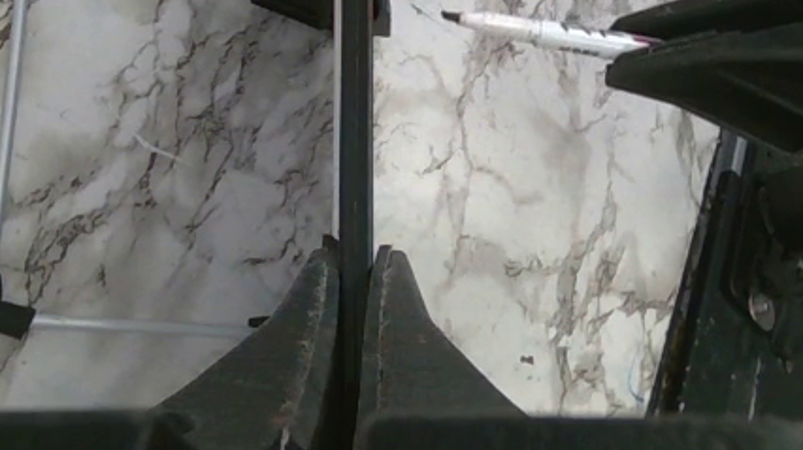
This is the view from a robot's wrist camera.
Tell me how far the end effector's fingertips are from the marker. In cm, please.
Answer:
16.6 cm
